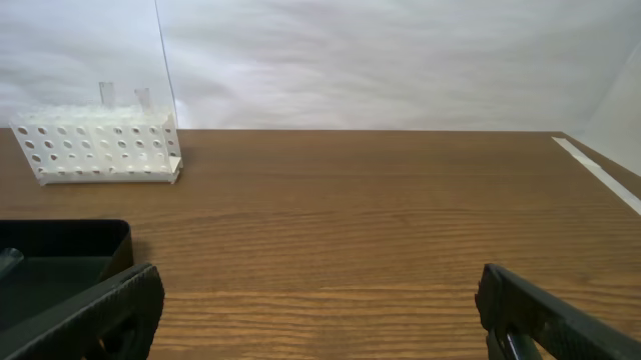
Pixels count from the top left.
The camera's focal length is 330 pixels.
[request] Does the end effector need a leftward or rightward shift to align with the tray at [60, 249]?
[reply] Left.
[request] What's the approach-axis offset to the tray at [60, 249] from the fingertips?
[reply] 14.6 cm.
